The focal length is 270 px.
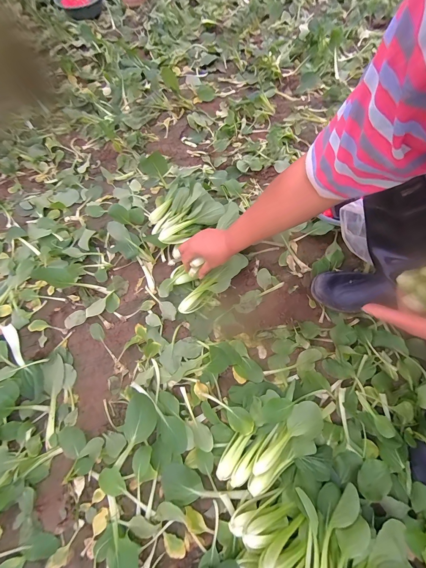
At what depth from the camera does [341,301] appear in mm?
594

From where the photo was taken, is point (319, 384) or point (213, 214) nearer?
point (319, 384)

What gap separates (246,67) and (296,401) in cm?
117.9

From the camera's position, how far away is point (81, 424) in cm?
53.4

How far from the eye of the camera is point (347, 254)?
2.209 ft

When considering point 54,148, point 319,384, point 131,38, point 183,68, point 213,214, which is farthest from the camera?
point 131,38

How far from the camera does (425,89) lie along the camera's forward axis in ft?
0.61

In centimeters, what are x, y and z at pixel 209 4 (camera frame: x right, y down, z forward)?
(-1.9, -132.4, 125.9)

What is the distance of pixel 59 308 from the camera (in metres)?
0.64

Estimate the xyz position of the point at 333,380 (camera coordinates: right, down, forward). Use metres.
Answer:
(0.246, 0.197, 0.543)

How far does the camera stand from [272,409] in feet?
1.56

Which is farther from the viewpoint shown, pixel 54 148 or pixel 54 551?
pixel 54 148

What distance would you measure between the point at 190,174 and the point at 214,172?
7.3 cm

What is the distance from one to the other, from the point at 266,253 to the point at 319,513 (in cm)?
51.7

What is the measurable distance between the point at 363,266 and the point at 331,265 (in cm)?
7.6

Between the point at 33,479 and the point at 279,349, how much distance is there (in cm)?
53.6

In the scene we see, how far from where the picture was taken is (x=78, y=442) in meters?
0.51

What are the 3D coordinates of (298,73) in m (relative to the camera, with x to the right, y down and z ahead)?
(0.319, -0.784, 0.988)

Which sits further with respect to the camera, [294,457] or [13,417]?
[13,417]

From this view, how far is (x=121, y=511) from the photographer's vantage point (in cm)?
47.1

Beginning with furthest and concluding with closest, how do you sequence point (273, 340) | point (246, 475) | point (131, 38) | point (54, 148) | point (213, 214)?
point (131, 38) > point (54, 148) > point (213, 214) > point (273, 340) > point (246, 475)

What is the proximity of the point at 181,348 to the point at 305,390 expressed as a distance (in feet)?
0.87

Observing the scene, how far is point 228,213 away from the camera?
613 millimetres
